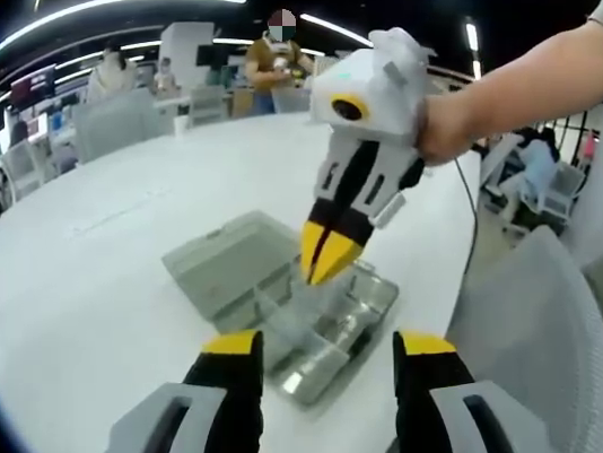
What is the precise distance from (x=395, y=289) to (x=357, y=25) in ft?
18.420

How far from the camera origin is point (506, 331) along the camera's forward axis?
7.00 inches

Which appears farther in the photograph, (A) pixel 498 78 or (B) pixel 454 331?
(B) pixel 454 331

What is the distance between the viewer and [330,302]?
0.922 feet

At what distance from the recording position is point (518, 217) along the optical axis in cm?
207.2

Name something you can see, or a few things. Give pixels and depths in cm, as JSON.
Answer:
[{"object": "box", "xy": [330, 322], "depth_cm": 25.6}]

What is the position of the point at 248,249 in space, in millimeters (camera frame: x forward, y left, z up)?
(330, 74, -31)

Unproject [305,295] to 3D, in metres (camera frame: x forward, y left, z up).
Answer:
(0.288, -0.004, -0.085)

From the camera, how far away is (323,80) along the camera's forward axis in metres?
0.140

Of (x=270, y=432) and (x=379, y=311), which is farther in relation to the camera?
(x=379, y=311)

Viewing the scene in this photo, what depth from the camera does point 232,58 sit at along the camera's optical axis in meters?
3.310

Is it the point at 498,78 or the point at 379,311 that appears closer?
the point at 498,78

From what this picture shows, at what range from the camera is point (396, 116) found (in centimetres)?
13.7

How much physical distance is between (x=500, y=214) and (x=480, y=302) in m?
3.149

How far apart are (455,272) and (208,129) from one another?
3.643 feet

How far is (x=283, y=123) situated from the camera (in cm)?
114.5

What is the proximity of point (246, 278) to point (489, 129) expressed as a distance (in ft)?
1.030

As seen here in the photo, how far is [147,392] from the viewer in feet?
0.521
